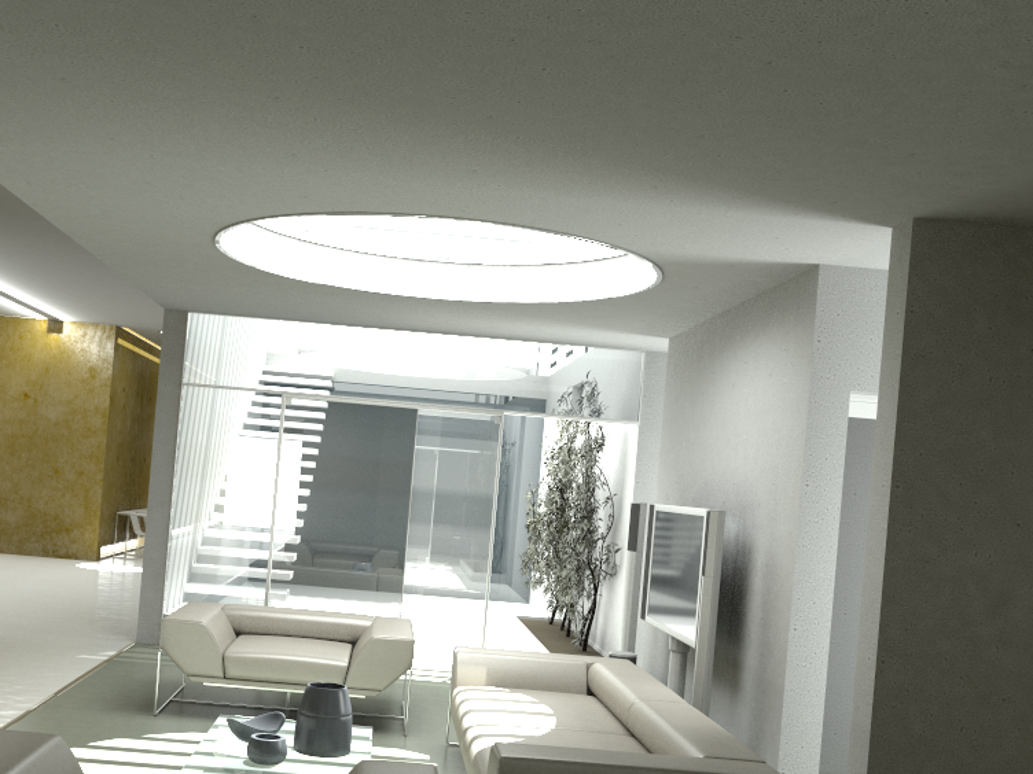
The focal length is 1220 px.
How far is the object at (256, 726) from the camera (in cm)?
573.5
